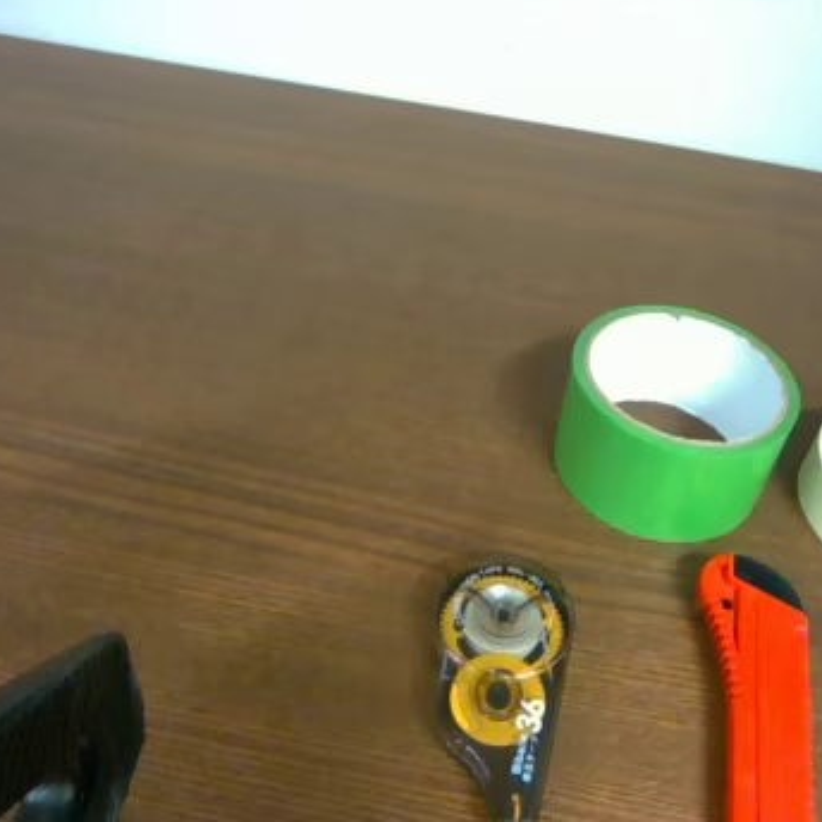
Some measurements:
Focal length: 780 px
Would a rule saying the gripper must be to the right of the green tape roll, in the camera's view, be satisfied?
no
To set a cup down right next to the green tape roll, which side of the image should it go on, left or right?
right
